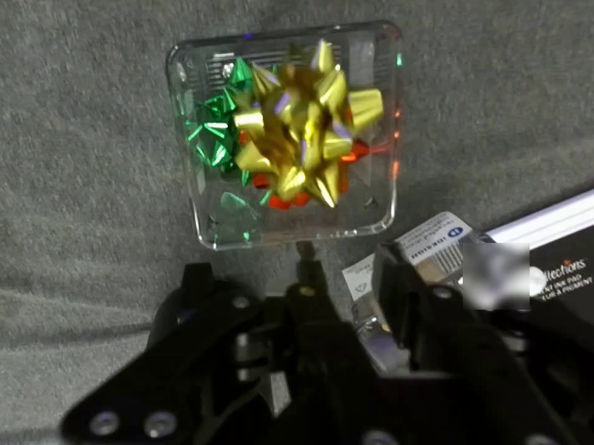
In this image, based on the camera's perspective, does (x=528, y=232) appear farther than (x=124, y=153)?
Yes

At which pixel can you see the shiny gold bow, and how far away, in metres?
(306,124), 0.193 metres

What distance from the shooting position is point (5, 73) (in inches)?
10.03

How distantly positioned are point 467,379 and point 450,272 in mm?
200

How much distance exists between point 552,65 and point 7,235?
36.9cm

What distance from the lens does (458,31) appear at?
0.270 meters

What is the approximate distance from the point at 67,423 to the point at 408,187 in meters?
0.270

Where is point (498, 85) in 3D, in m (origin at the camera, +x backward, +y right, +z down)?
(-0.288, 0.123, -0.084)

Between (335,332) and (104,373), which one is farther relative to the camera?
(104,373)

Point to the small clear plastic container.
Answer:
[393, 180]

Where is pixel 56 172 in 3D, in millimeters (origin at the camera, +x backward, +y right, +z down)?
(-285, -155, -32)

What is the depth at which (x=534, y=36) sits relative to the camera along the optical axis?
276 millimetres

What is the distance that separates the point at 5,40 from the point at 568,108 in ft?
1.121

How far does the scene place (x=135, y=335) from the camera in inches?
13.70

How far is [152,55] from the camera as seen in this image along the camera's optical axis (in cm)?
25.9

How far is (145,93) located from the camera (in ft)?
0.880

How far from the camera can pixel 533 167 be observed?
31.8 cm

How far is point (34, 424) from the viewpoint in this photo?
0.380m

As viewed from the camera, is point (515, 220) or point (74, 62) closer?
point (74, 62)
